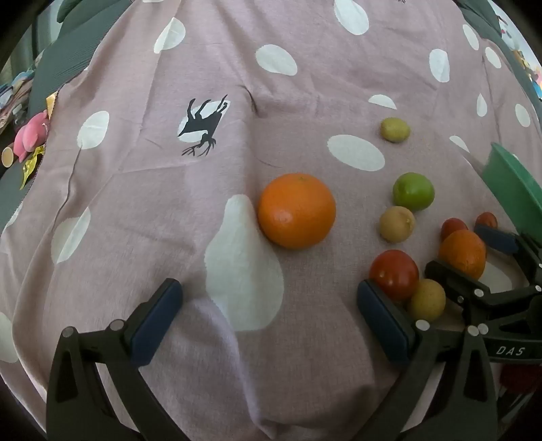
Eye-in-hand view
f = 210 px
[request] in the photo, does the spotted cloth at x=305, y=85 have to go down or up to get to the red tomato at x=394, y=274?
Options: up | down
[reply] down
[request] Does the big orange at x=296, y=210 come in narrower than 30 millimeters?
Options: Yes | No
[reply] No
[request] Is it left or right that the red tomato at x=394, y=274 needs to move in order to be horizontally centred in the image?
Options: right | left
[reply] left
